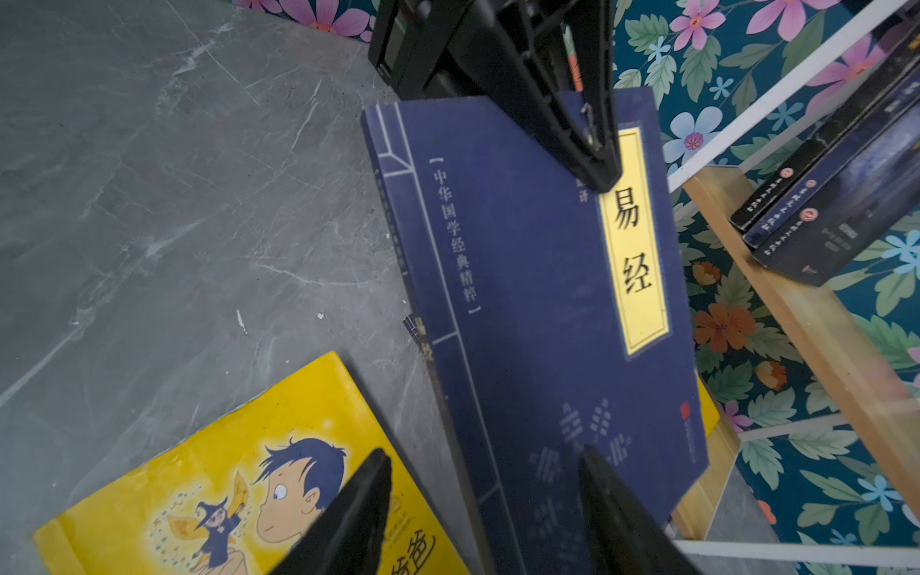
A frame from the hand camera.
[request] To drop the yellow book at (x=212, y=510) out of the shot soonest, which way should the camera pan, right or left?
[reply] right
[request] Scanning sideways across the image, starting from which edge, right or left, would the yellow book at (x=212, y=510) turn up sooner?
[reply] left
